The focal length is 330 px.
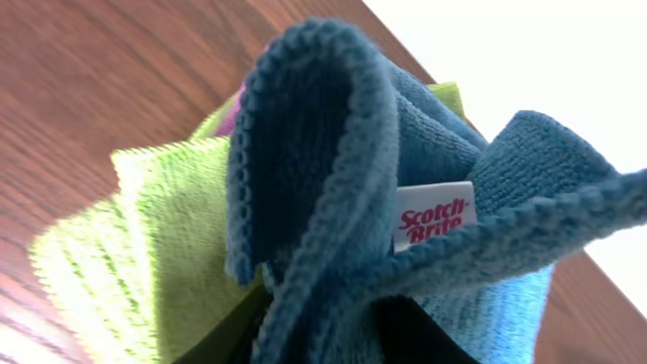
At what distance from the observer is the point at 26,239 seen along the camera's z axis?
15.3cm

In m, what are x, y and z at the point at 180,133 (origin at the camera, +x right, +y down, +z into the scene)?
(-0.083, -0.028, 0.186)

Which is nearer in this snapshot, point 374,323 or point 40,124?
point 374,323

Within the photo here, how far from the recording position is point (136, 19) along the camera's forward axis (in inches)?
7.25

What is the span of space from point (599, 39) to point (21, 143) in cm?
34.8

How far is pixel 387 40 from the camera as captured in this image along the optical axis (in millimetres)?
260

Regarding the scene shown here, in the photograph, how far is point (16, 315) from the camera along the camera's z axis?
0.485 feet

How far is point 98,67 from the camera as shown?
17.3 centimetres

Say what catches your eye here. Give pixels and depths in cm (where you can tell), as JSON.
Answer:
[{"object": "white Scotch-Brite label", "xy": [435, 218]}, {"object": "sky-blue cloth", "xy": [324, 152]}, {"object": "lime-green folded cloth", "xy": [152, 233], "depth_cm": 9.3}]

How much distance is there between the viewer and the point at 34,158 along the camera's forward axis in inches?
6.21

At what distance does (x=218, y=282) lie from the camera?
0.325 ft

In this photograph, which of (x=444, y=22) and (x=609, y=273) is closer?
(x=444, y=22)

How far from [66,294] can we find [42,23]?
153 millimetres

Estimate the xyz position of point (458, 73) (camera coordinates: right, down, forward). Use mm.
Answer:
(118, -98, 291)

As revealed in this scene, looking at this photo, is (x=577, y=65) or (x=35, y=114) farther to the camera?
(x=577, y=65)

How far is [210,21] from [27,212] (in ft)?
0.466

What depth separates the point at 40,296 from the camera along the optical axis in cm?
15.2

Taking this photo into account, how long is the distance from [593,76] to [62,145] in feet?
1.123
